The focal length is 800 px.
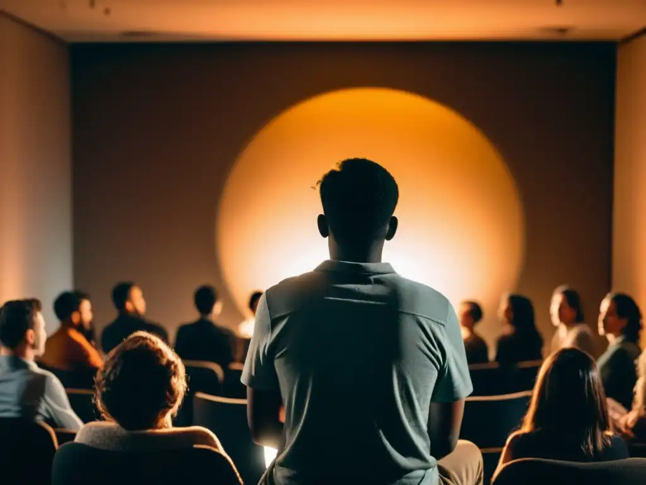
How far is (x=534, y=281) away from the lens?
7367mm

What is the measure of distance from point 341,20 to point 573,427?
4815 mm

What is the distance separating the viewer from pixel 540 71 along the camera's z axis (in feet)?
24.0

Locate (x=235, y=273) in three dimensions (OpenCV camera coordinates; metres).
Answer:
(-0.81, 0.29, 7.47)

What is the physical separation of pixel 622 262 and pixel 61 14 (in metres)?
5.08

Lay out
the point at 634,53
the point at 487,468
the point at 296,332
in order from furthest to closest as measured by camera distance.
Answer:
the point at 634,53, the point at 487,468, the point at 296,332

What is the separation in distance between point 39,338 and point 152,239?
424 centimetres

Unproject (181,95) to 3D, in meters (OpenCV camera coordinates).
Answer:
(-1.30, -1.35, 7.41)

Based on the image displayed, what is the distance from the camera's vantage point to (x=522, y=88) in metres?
7.30

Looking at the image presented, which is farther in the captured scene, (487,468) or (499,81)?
(499,81)

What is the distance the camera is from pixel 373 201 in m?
1.40

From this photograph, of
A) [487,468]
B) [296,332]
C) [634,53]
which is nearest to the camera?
[296,332]

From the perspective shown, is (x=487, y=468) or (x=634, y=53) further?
(x=634, y=53)

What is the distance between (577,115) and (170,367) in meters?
6.20

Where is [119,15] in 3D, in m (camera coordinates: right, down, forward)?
(-1.57, -1.75, 6.21)

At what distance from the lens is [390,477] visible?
4.41 ft

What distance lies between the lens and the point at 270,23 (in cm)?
652

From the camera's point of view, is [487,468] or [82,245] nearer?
[487,468]

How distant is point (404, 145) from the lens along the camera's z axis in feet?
24.1

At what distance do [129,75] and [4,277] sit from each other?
2390mm

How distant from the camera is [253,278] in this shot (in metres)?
7.47

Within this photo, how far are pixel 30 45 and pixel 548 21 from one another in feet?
13.7

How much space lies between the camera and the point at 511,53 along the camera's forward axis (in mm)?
7309
